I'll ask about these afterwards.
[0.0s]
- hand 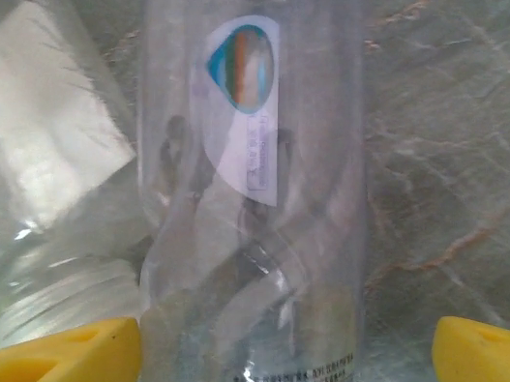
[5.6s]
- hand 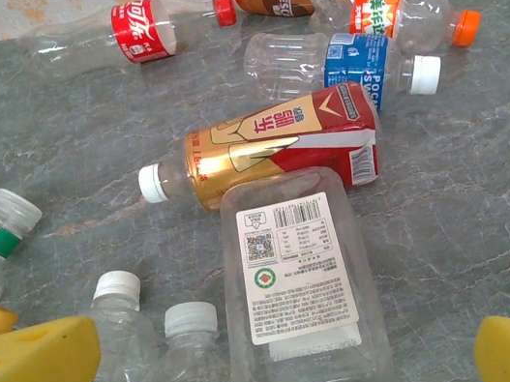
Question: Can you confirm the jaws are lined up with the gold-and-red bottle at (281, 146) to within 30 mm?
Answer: yes

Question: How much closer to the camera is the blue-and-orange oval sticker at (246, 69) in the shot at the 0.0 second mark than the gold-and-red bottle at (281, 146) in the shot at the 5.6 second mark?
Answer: 139 mm

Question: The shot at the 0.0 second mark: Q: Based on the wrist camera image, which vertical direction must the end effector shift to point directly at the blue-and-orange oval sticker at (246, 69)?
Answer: up

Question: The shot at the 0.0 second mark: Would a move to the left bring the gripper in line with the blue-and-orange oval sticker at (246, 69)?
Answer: yes

